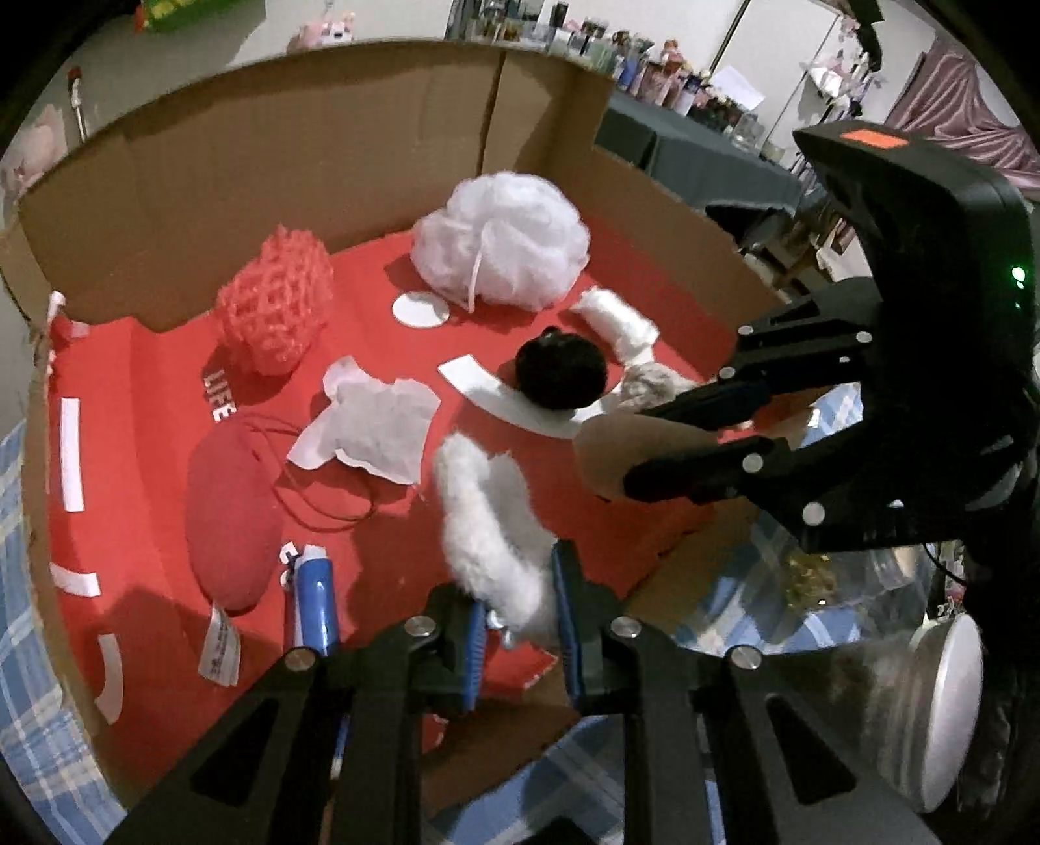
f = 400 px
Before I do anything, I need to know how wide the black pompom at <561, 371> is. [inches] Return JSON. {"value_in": 1.6}
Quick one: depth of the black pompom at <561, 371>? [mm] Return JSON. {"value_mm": 172}
